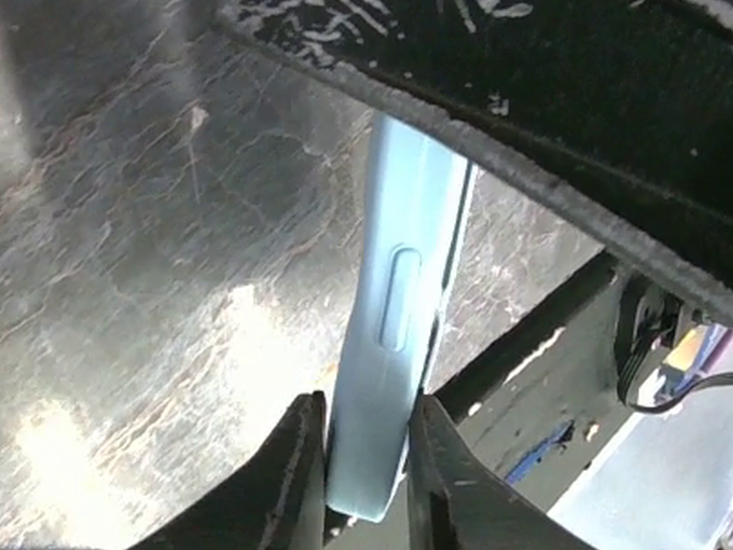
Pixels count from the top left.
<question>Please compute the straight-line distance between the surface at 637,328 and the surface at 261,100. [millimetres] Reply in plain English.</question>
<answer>The Euclidean distance from the surface at 637,328 to the surface at 261,100 measures 265 mm.</answer>
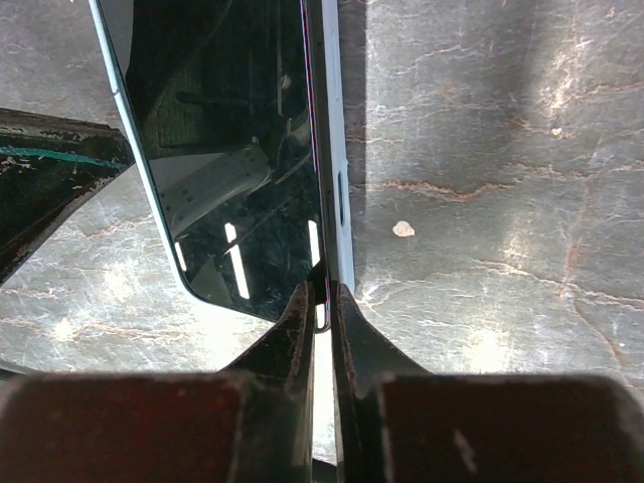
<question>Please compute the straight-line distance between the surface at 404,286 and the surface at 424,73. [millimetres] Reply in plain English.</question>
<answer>The Euclidean distance from the surface at 404,286 to the surface at 424,73 measures 75 mm.</answer>
